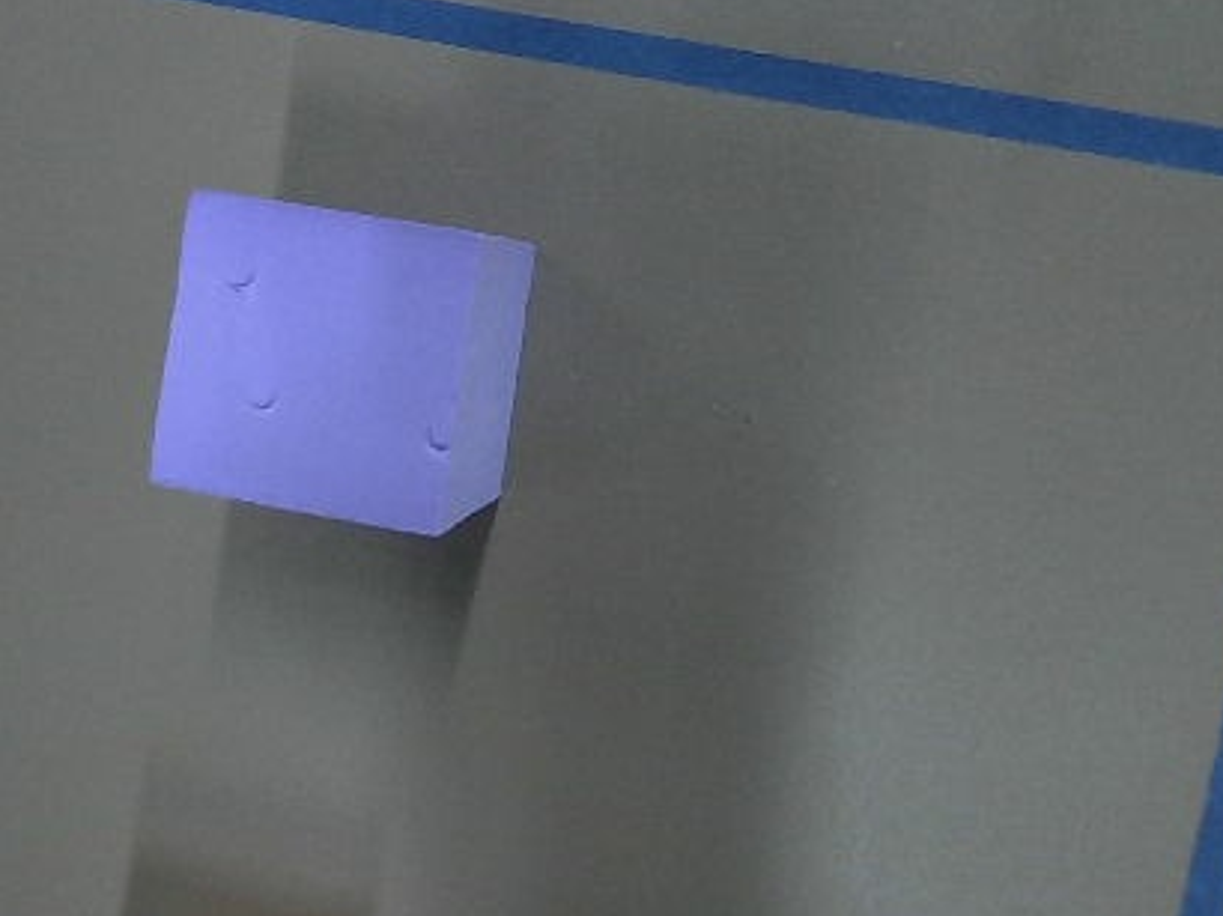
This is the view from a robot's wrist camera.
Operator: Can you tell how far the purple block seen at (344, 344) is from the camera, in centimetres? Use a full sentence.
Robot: In camera coordinates, the purple block seen at (344, 344) has a depth of 27.3 cm.
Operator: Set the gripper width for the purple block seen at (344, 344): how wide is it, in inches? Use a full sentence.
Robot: For the purple block seen at (344, 344), the width is 3.1 in.
